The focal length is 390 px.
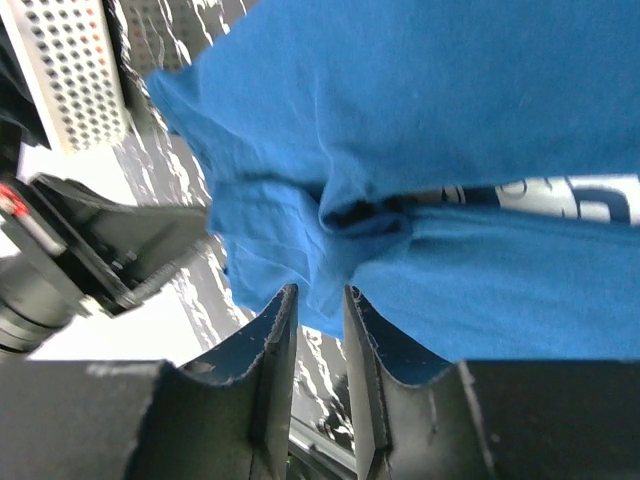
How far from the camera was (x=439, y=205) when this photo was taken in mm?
167

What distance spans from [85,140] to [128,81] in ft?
0.257

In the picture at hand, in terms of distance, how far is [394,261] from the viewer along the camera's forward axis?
0.599 feet

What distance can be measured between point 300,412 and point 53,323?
258mm

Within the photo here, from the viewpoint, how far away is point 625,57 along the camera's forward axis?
102 mm

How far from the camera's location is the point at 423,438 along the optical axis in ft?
0.156

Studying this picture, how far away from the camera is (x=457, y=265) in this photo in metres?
0.175

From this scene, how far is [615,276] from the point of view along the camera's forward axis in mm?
128

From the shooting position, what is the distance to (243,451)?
0.199ft

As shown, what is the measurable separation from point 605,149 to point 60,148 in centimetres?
45.9

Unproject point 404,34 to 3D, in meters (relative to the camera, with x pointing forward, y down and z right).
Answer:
(0.138, -0.074, 0.029)

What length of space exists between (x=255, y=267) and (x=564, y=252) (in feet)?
0.784

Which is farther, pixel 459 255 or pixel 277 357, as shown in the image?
pixel 459 255

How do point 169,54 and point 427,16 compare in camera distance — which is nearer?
point 427,16

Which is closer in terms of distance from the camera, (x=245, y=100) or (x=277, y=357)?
(x=277, y=357)

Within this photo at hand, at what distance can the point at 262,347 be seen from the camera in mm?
88

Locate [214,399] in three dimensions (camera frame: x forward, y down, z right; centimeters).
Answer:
(4.4, 1.7, -1.2)

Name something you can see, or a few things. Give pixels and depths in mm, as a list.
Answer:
- shirt (450,100): 141 mm
